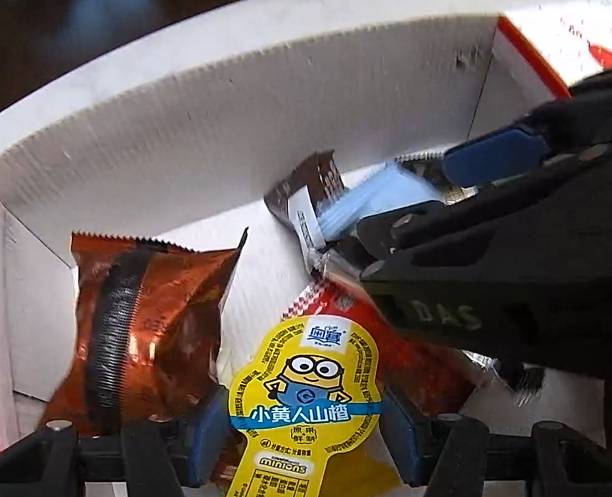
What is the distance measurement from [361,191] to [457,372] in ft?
0.304

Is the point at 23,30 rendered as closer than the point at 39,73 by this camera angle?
No

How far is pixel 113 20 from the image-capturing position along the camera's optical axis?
1608mm

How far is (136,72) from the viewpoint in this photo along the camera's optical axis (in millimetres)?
354

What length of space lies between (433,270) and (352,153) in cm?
19.3

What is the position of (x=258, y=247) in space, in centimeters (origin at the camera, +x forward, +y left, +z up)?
(27.0, 2.8, 0.1)

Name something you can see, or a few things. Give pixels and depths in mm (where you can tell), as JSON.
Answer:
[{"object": "red packet", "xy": [409, 350]}, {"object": "brown packet", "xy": [310, 189], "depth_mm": 238}, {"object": "copper foil packet", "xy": [149, 325], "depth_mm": 153}]

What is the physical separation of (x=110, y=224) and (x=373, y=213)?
0.152m

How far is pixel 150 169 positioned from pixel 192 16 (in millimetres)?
1584

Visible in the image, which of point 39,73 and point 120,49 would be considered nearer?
point 120,49

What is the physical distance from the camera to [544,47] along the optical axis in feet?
1.128

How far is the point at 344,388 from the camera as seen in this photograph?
0.474 ft

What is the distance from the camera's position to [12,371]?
162 mm

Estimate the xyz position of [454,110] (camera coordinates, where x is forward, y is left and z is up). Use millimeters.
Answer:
(264, -89, 85)

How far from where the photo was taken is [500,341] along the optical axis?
0.259 feet

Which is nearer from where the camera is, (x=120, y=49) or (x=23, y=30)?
(x=120, y=49)

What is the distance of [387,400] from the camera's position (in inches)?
5.22

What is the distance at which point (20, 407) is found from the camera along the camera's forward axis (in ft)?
0.518
